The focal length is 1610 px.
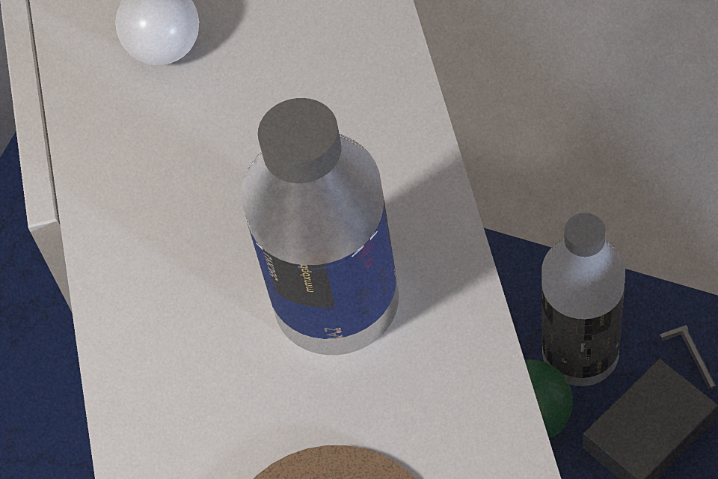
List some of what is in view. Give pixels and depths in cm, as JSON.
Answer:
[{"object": "ball", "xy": [157, 29], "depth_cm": 75.2}]

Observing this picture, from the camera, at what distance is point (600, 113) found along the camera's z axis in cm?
244.5

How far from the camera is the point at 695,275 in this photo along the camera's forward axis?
2281 millimetres

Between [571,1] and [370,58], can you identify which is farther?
[571,1]

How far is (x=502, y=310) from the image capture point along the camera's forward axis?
693 mm

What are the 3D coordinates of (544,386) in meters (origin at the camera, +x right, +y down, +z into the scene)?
(0.144, 0.115, 1.252)

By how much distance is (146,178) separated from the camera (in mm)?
749

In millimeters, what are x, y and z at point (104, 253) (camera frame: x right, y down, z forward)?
(-116, 6, 729)

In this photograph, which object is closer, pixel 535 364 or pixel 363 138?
pixel 363 138

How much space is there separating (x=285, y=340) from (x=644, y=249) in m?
1.676

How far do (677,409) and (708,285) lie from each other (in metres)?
1.033

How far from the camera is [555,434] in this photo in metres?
1.269

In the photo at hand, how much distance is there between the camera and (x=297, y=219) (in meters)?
0.610

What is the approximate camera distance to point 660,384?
50.48 inches

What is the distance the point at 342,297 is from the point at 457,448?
0.079m

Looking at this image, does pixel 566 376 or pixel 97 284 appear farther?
pixel 566 376

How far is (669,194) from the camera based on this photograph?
2357mm

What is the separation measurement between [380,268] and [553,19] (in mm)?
1952
